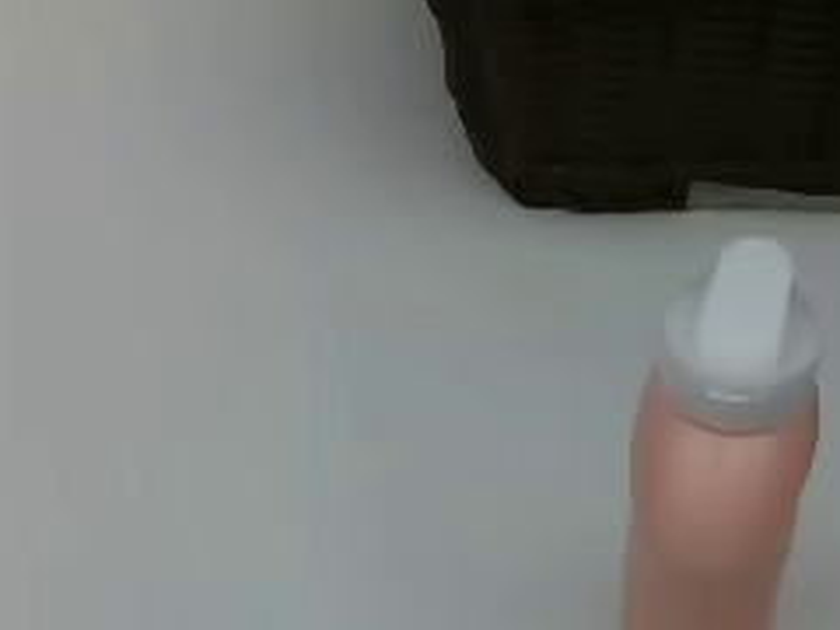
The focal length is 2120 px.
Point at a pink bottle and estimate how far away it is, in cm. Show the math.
Location: (729, 407)
Edge pixels: (636, 499), (794, 534)
Size in pixels = √((794 - 636)² + (534 - 499)²) = 162 px
Actual size ≈ 2.9 cm
Distance = focal length · actual size / size in pixels = 2120 · 2.9 / 162 = 38.0 cm
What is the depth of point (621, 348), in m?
0.51
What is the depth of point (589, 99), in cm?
50.2
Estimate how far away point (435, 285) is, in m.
0.52
